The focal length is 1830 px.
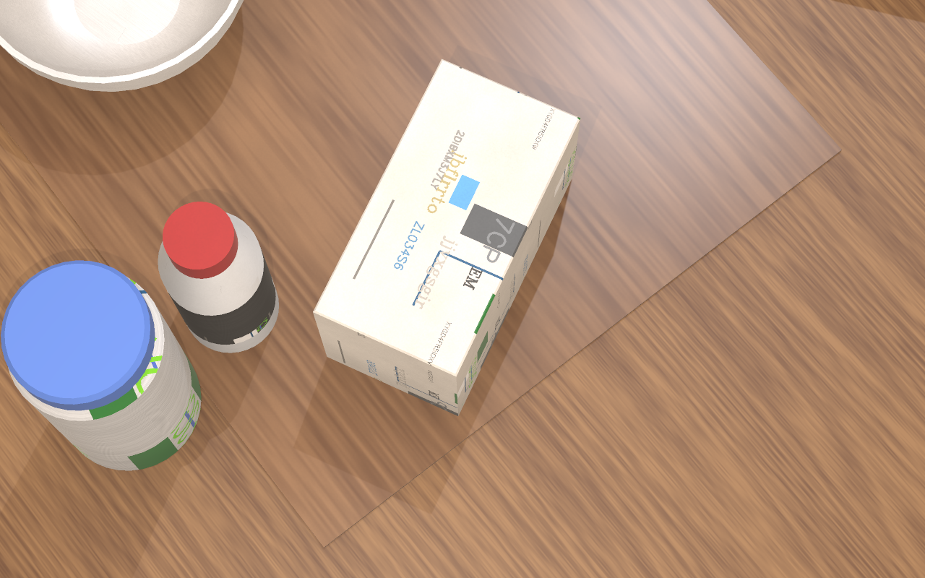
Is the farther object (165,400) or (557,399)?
(557,399)

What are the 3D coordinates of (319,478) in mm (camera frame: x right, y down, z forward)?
(-66, 87, 842)

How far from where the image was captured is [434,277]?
0.79 meters

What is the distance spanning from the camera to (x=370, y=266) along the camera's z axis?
0.79 m

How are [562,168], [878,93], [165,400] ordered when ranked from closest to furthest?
[165,400], [562,168], [878,93]

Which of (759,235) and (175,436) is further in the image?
(759,235)

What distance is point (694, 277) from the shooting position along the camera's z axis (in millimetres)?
870

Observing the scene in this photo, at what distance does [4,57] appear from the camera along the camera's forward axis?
90.5 centimetres

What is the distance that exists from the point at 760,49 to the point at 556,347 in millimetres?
184

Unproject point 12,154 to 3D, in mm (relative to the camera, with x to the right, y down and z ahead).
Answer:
(-219, -66, 892)

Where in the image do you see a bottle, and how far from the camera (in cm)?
(217, 277), 77.6 cm

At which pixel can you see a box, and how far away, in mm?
(448,237), 794 mm

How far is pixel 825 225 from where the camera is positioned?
0.88 meters

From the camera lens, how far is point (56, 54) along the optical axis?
2.921ft

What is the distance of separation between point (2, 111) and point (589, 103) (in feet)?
0.94

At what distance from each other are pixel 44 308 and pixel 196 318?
91 mm

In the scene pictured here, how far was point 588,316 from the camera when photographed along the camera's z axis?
2.833ft

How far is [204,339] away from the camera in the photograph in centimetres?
84.5

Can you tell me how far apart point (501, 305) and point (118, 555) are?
0.685 ft
